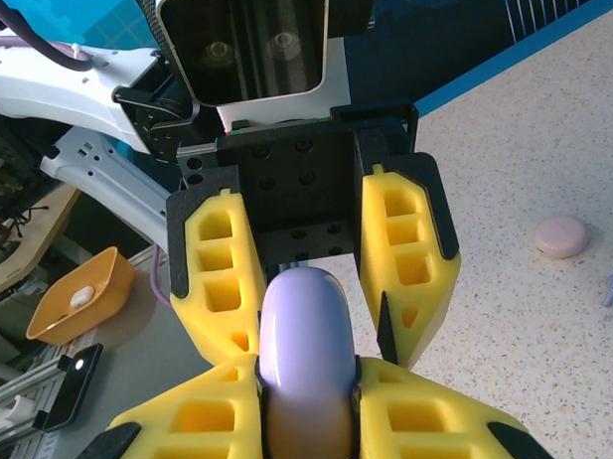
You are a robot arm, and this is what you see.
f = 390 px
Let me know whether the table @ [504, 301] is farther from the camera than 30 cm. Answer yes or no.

Yes.

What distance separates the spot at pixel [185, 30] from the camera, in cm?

About 10.0 cm.

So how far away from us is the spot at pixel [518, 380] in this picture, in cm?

The camera is 34.9 cm from the spot at pixel [518, 380].

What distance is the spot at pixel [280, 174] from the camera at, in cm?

Close to 15.2 cm.

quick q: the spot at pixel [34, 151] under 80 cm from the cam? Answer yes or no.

Yes.

